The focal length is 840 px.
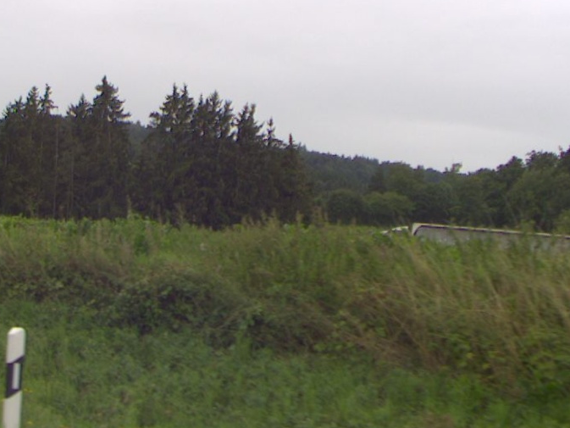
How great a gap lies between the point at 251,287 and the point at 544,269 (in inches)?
128

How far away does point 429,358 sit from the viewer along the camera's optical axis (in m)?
9.13

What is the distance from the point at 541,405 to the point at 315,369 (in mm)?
2224

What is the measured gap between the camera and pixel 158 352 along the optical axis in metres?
9.51

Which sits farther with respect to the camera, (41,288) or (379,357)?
(41,288)

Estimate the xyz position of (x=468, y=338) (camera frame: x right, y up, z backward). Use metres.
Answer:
(1.82, -1.24, -8.95)

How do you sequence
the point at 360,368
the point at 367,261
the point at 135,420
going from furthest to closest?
1. the point at 367,261
2. the point at 360,368
3. the point at 135,420

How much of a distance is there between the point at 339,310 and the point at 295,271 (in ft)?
2.26

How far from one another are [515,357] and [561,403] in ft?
2.20

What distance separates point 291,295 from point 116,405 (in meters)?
2.52

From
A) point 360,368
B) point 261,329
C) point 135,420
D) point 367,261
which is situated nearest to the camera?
point 135,420

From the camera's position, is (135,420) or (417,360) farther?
(417,360)

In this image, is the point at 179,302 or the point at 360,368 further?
the point at 179,302

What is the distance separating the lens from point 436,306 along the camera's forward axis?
31.2 ft

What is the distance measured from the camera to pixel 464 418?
7969 millimetres

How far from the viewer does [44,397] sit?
8599 millimetres

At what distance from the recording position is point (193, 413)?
8.37 m

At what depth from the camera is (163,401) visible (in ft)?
28.6

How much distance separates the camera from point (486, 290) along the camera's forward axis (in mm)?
9771

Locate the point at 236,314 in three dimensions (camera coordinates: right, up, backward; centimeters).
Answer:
(-57, -114, -978)

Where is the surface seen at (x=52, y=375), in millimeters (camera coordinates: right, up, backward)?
(-2665, -1776, -9247)

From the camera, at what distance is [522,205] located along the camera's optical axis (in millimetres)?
10075

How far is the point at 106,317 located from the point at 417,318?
3.67m
